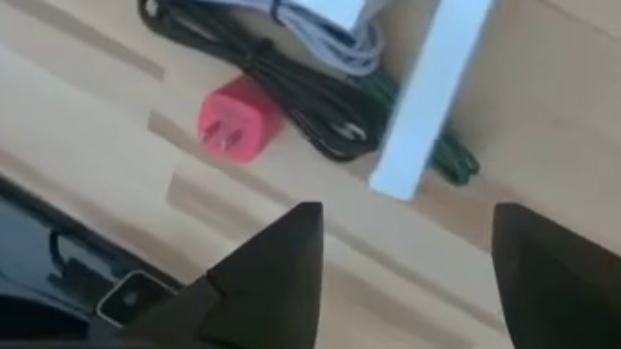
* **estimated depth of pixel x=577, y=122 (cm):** 28.4
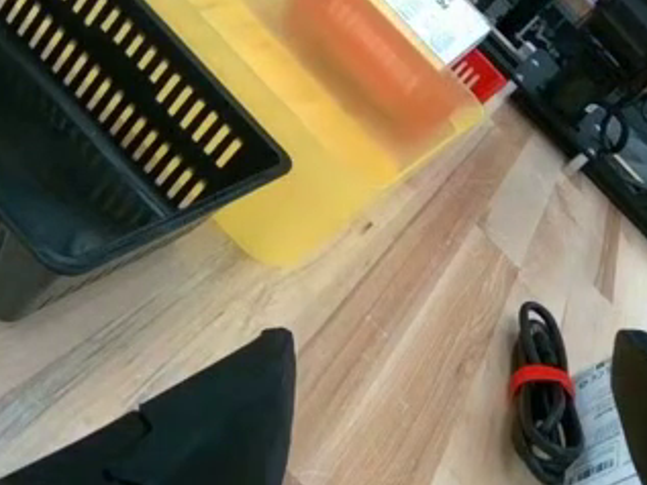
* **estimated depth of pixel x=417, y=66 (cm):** 40.7
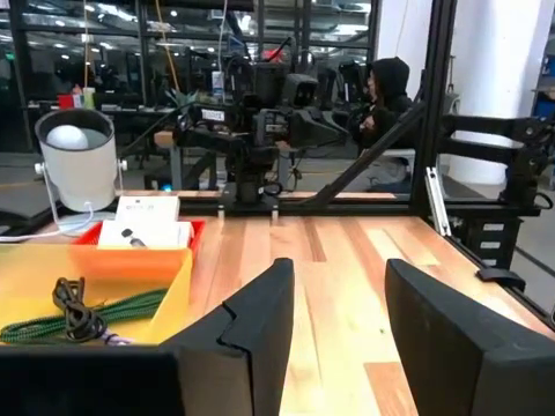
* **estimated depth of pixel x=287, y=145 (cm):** 61.5
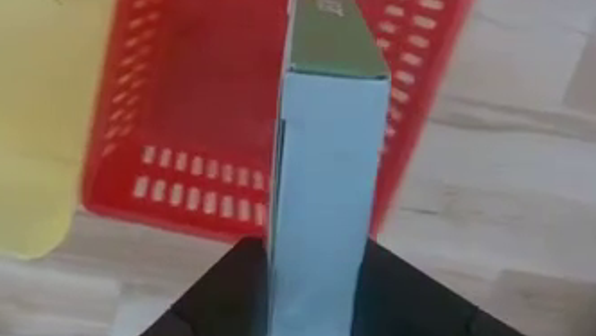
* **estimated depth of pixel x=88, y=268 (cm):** 28.2
